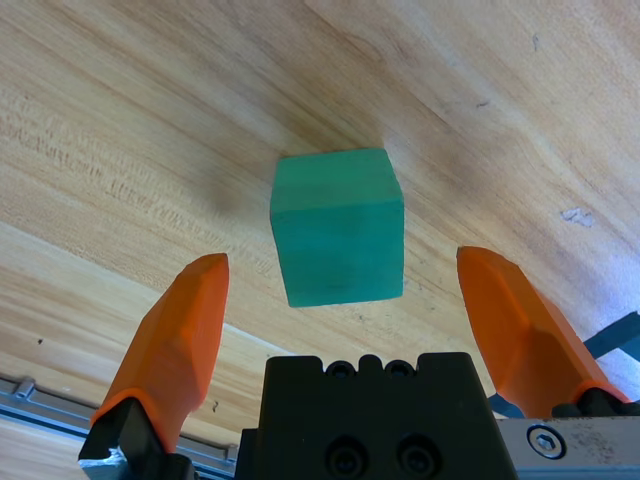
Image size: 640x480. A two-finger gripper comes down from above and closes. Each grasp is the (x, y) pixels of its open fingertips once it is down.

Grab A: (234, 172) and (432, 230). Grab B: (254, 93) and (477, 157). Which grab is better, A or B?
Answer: A

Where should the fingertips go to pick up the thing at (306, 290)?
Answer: [[255, 219], [419, 201]]

